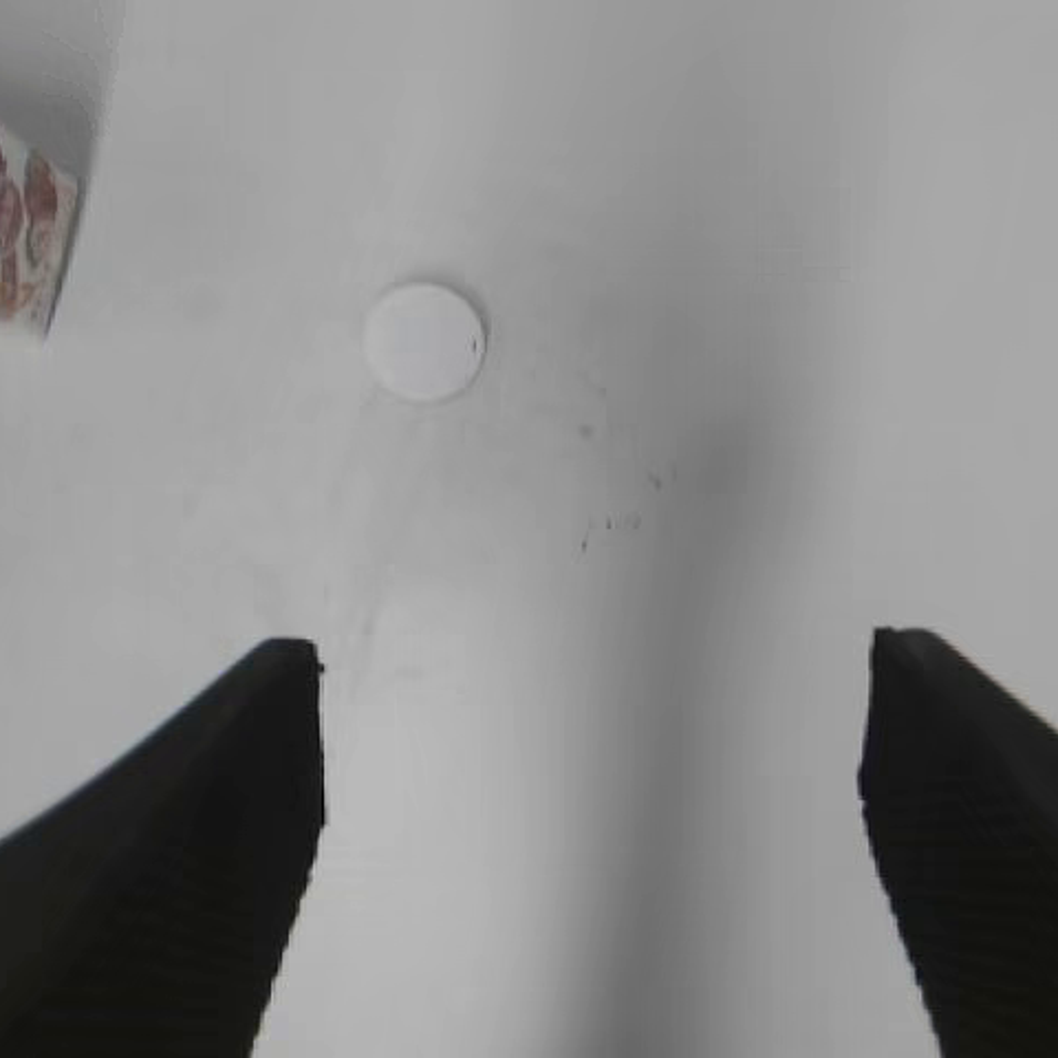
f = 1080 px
- width of the cap?
- Something like 4.1 cm.
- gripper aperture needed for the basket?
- I can't find the basket in this picture.
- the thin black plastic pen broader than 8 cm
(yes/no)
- This photo doesn't show any thin black plastic pen.
